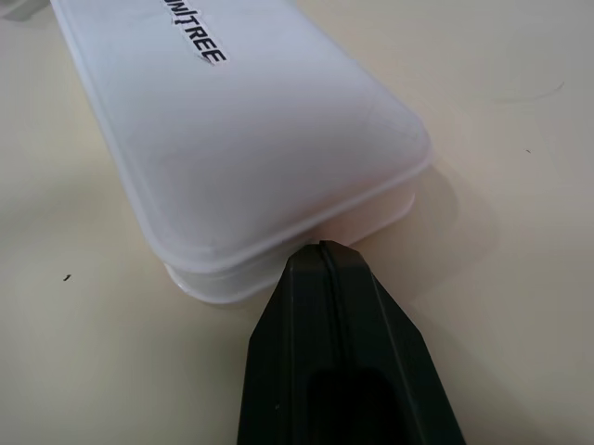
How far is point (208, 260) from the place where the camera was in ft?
0.26

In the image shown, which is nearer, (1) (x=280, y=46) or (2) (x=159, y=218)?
(2) (x=159, y=218)

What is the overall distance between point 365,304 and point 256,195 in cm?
3.6

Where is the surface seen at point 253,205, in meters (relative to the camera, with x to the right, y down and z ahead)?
(-0.009, -0.004, 0.085)

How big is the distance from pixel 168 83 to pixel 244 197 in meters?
0.05

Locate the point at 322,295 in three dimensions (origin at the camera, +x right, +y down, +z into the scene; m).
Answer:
(0.006, 0.013, 0.067)

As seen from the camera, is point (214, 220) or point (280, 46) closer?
point (214, 220)

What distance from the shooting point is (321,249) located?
0.269ft

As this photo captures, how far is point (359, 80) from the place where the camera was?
4.45 inches

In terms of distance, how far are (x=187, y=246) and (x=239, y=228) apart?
0.01 metres

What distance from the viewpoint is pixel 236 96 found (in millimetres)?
105

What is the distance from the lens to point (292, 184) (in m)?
0.09

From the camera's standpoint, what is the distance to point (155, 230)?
0.271ft

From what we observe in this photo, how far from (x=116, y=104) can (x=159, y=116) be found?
1.5 cm

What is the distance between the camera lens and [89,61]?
116 mm

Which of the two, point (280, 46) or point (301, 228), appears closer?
point (301, 228)

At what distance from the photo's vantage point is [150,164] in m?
0.09

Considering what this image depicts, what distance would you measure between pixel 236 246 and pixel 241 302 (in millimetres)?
26

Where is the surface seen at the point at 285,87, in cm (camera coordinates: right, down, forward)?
(-0.2, -4.0, 10.9)

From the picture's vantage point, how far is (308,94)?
0.351 feet

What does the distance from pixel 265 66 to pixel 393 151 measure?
0.162 ft
